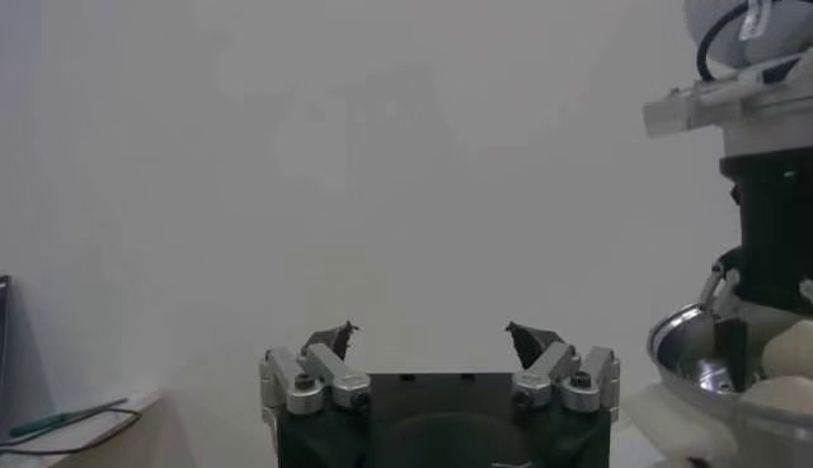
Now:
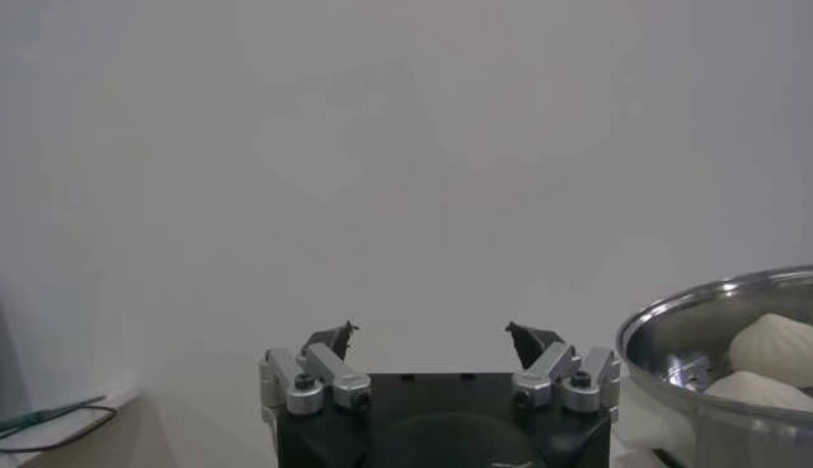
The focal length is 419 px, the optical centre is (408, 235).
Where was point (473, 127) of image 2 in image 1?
[493, 130]
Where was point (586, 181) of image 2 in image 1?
[608, 184]
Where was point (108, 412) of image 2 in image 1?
[131, 415]
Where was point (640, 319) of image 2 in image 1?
[670, 324]
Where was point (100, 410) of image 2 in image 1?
[123, 413]
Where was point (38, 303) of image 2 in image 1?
[63, 306]
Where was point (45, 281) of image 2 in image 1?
[69, 284]
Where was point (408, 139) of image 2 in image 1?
[428, 142]
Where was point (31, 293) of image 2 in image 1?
[56, 296]
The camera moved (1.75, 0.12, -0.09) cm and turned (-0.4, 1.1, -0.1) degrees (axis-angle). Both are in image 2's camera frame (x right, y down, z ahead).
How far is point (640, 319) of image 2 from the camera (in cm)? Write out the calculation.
Same point in image 1: (670, 324)
Lens distortion: small
Corrected for the turn = (670, 324) rotated by (0.4, -1.1, 0.1) degrees = (658, 320)
Shift in x = 658 - 640 = 18 px
Pixels from centre = 658 - 408 = 250 px
Depth = (focal length * move right - pixels from centre * move ahead) / shift = (419 * 1.75 - 250 * (-0.09)) / 18 = (733.25 - (-22.5)) / 18 = 755.75 / 18 = 42.0 cm
